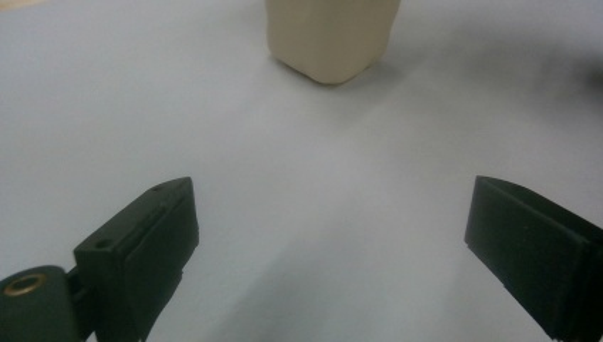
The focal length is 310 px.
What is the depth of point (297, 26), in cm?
21.1
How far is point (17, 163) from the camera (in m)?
0.179
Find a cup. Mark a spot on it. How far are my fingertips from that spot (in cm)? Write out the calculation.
Where the fingertips would meet: at (328, 191), depth ≈ 11.4 cm
Cup: at (330, 34), depth ≈ 20.2 cm
Ahead = object depth - fingertip depth = 20.2 - 11.4 = 8.8 cm
Right of the fingertips ≈ 0.9 cm
Down from the fingertips ≈ -9.7 cm
Distance = √(ahead² + right² + down²) = √(8.8² + 0.9² + (-9.7)²) = 13.1 cm
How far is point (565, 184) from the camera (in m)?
0.191
